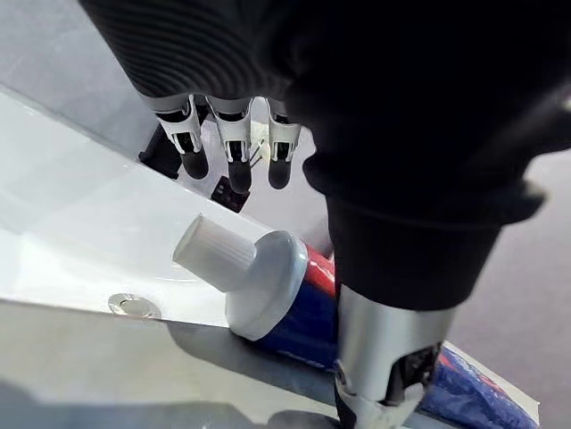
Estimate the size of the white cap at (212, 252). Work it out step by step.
Real size ≈ 3.1 cm
Edges: (183, 236), (246, 272)
Size in the image = √((246 - 183)² + (272 - 236)²) = 73 px
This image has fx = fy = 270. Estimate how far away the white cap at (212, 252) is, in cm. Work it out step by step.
Depth = focal length · real size / size in the image = 270 · 3.1 / 73 = 11.5 cm
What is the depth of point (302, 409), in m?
0.094
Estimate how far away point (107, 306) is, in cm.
27.7
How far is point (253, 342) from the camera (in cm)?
11.2
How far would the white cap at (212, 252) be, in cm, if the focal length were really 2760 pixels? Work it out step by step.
Depth = focal length · real size / size in the image = 2760 · 3.1 / 73 = 117.2 cm
